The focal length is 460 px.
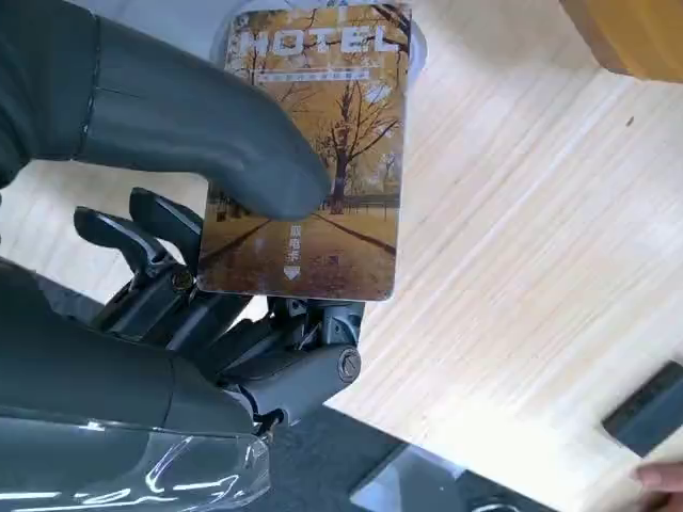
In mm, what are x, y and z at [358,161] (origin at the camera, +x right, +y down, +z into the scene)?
(4, -24, 118)

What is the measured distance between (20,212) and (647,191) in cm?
31.3

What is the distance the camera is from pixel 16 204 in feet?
0.590

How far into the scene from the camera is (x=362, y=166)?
0.388ft

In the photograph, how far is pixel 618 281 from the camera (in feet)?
0.952

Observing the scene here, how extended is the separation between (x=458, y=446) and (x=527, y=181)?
18.7cm

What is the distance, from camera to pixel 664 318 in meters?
0.316

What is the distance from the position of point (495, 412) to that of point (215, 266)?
25.6 centimetres

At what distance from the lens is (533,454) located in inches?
13.59

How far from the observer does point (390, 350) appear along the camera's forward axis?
0.261m

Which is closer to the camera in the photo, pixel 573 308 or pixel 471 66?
pixel 471 66

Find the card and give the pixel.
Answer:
(320, 160)

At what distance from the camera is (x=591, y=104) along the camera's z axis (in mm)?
230

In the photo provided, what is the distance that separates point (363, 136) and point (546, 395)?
0.893 ft

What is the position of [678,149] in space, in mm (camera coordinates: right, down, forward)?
(182, -58, 258)

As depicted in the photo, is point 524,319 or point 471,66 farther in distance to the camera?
point 524,319

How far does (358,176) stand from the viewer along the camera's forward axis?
4.66 inches

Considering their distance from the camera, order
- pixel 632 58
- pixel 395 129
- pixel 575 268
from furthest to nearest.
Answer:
pixel 575 268 > pixel 632 58 > pixel 395 129
